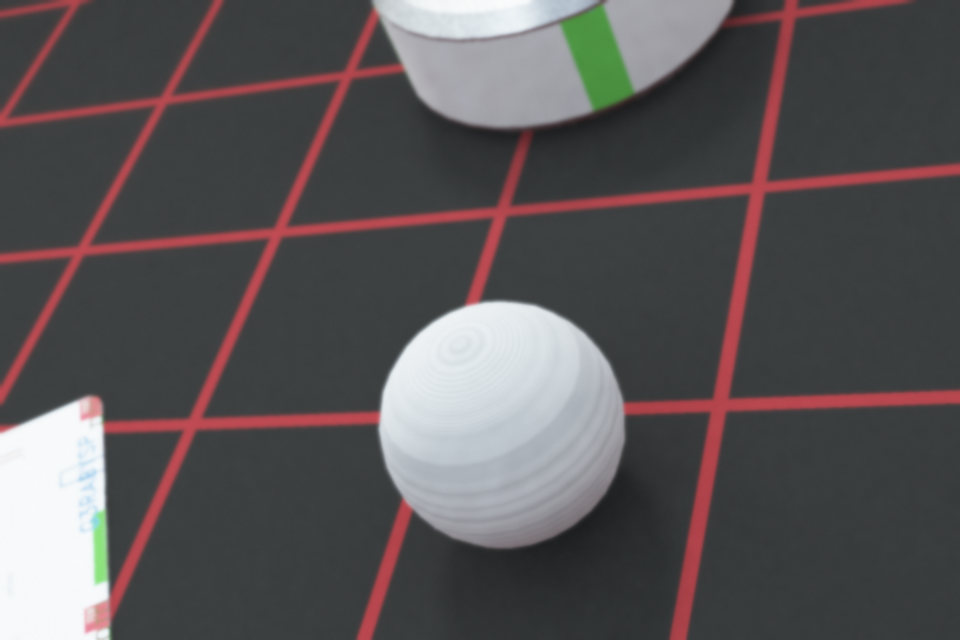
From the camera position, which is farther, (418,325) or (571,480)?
(418,325)

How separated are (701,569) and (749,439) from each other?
0.028 meters

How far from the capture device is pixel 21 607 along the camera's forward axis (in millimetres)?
315

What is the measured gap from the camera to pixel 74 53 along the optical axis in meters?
0.470

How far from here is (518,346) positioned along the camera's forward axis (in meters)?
0.259

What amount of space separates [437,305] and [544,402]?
0.277ft

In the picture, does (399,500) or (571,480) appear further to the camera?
(399,500)

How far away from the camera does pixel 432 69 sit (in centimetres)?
36.0

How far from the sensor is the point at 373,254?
35.5 cm

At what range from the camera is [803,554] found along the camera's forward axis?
0.261 m

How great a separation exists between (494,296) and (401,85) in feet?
0.292

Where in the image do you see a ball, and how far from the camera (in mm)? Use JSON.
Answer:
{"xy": [502, 425], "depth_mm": 253}

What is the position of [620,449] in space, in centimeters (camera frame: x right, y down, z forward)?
(2.4, 2.2, 27.0)

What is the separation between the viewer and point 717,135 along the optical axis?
34.2 centimetres

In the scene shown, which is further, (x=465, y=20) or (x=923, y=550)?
(x=465, y=20)

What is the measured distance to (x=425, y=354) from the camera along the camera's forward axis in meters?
0.263

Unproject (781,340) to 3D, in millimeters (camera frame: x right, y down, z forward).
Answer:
(57, 4, 295)

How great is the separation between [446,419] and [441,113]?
0.446 ft
